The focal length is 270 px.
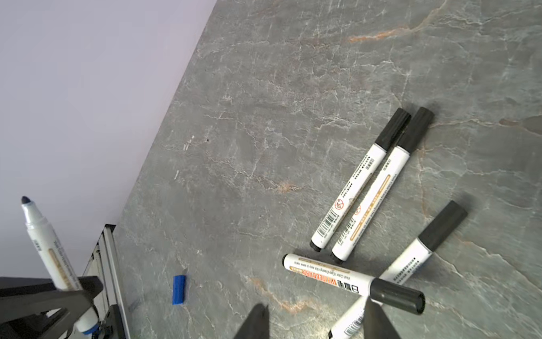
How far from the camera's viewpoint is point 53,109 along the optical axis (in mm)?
560

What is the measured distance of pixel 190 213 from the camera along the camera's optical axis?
43.9cm

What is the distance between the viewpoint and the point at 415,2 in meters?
0.23

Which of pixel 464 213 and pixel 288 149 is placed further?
pixel 288 149

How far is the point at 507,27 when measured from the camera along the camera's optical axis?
0.17 meters

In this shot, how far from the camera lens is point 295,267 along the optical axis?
0.25 m

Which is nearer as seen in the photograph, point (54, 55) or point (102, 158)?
point (54, 55)

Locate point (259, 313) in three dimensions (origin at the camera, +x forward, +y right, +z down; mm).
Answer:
(85, -3, 41)

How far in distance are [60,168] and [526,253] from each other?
2.377ft

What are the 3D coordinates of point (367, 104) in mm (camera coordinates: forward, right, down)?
(245, 93, -59)

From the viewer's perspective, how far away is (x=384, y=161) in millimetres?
217

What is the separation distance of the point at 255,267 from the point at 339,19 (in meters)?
0.28

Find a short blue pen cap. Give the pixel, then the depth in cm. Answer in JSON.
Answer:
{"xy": [179, 289], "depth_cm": 40.1}

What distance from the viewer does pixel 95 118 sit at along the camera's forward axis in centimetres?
59.2

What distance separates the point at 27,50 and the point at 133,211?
1.003ft

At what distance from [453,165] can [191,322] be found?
355 mm

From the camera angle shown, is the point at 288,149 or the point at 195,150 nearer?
the point at 288,149

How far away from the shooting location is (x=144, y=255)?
523 mm
